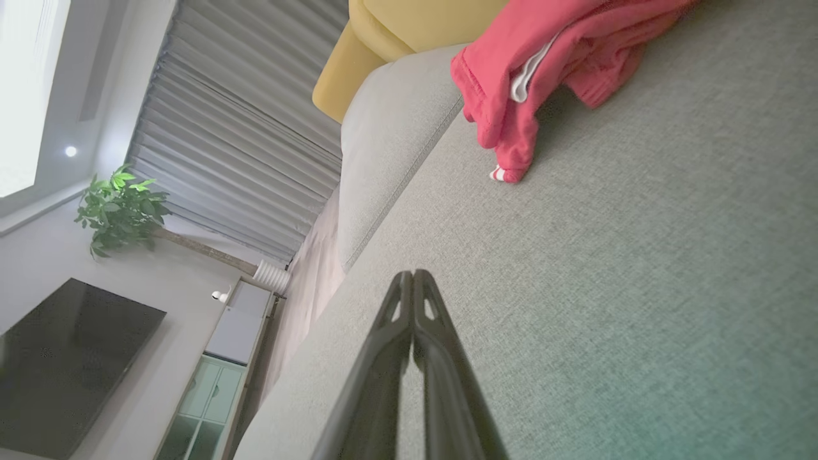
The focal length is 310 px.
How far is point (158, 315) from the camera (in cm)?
250.3
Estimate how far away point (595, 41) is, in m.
0.164
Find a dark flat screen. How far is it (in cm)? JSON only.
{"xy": [70, 364], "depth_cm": 190.4}
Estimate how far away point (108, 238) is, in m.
2.771
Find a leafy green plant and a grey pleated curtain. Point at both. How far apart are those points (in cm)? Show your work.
Leafy green plant: pixel (118, 207), depth ≈ 269.1 cm
Grey pleated curtain: pixel (236, 147), depth ≈ 344.3 cm
Offset across the image ≈ 101.5 cm
Depth offset = 344.3 − 269.1 = 75.2 cm
Total distance = √(offset across the image² + depth offset²) = √(101.5² + 75.2²) = 126.3 cm
